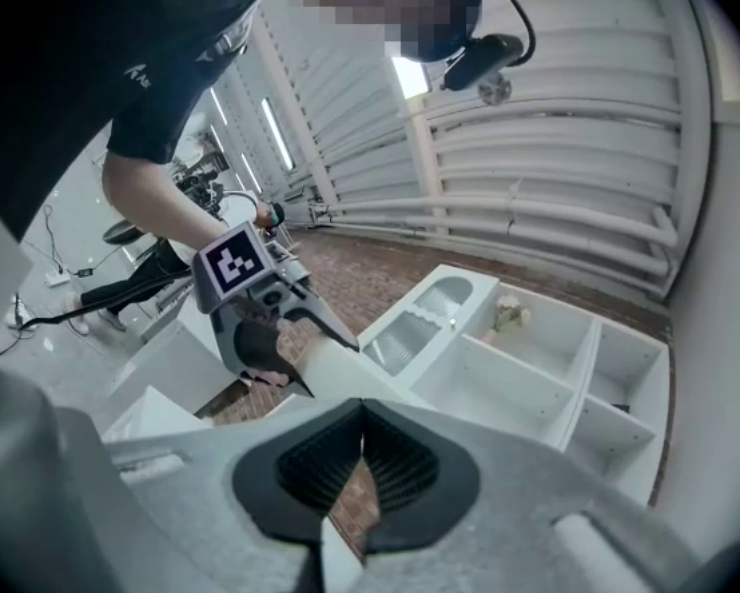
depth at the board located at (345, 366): 0.20 m
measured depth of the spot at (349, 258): 2.24 m
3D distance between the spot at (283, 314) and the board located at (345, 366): 0.09 m
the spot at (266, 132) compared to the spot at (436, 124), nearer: the spot at (436, 124)
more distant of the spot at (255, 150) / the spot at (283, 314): the spot at (255, 150)
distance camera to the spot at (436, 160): 1.61 m
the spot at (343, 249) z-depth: 2.51 m
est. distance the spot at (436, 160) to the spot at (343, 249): 1.45 m
